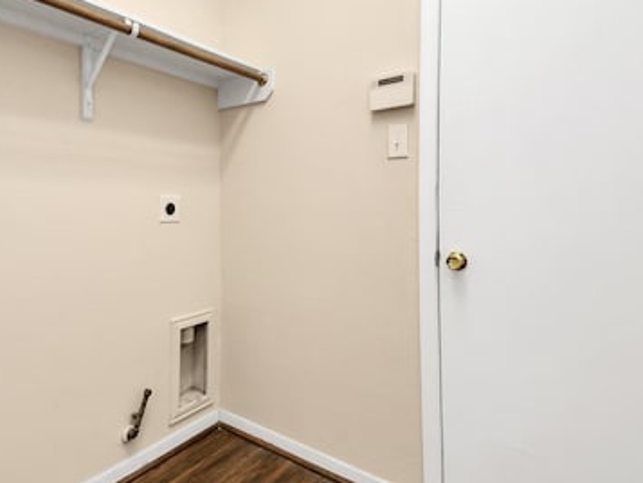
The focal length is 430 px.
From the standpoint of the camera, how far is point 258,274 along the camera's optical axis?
1936 millimetres

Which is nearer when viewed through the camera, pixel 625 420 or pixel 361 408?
pixel 625 420

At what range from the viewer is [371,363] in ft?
5.56

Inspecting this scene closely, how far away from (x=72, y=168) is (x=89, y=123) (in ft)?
0.58

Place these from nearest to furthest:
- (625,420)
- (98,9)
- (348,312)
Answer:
(98,9) < (625,420) < (348,312)

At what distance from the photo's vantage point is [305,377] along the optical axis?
185 cm

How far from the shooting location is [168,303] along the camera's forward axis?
5.77 feet

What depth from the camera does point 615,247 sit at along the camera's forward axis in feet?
4.34

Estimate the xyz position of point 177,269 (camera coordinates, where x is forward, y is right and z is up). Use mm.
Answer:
(1791, -642, -118)

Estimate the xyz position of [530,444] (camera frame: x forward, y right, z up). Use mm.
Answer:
(1463, 594, -593)

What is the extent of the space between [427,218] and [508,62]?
0.54 meters

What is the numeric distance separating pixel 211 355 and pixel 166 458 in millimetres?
457

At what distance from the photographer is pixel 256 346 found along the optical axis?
1965 millimetres

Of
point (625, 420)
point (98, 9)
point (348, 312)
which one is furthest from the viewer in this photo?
point (348, 312)

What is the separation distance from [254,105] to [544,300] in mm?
1310

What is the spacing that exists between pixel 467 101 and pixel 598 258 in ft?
1.91

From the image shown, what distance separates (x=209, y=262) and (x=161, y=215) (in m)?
0.38

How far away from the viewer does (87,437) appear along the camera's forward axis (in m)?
1.45

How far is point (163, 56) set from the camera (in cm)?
155

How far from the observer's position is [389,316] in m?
1.64

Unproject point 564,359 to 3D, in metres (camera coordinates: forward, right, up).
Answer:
(1.40, 0.67, -0.33)

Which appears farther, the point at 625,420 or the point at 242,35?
the point at 242,35

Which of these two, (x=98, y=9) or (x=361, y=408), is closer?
(x=98, y=9)
